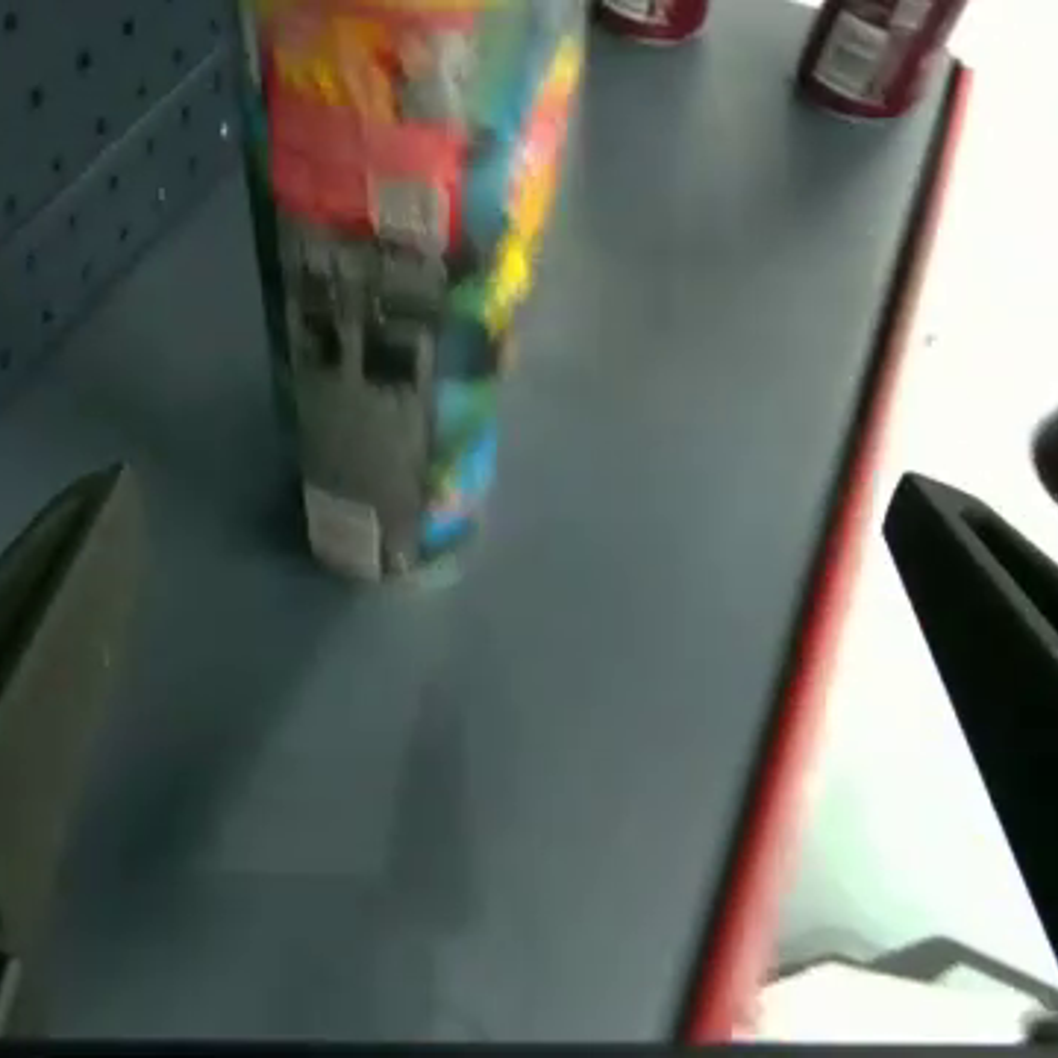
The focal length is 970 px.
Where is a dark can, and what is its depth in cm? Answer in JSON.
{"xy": [850, 74], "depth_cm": 46.4}
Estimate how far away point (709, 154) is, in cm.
45.4
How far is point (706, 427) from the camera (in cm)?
36.0
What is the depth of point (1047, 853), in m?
0.096
